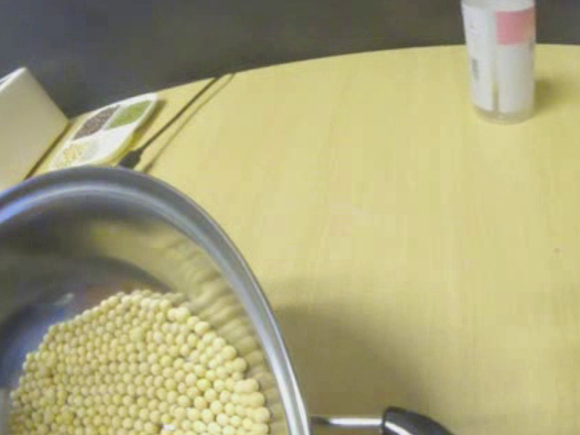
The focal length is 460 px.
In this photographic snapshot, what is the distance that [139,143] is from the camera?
0.556 meters

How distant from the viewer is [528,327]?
22.8 centimetres

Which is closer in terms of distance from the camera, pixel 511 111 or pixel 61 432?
pixel 61 432

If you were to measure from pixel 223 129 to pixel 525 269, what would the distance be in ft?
1.210

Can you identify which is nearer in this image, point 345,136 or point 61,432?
point 61,432

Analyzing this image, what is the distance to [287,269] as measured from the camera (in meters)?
0.324

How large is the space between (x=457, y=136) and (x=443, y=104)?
62mm

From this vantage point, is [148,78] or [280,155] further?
[148,78]

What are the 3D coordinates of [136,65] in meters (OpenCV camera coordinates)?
(-0.243, -0.267, 0.624)

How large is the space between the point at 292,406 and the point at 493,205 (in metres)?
0.255

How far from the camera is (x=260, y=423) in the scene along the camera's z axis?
6.28 inches

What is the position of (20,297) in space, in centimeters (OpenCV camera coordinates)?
(-15.6, 4.3, 21.6)

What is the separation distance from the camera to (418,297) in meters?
0.270

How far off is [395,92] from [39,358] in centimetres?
42.0

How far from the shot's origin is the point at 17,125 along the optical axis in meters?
0.578

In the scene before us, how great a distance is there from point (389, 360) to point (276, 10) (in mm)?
488

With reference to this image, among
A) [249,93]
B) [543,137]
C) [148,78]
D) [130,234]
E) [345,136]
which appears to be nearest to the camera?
[130,234]

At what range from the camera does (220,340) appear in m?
0.187

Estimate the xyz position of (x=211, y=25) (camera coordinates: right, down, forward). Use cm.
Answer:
(-11.7, -29.7, 55.2)

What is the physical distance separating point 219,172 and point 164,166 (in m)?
0.088

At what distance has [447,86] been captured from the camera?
43.4cm

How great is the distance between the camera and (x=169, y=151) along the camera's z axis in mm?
510

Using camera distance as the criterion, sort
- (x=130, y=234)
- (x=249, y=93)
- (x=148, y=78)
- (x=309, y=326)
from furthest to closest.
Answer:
(x=148, y=78) → (x=249, y=93) → (x=309, y=326) → (x=130, y=234)
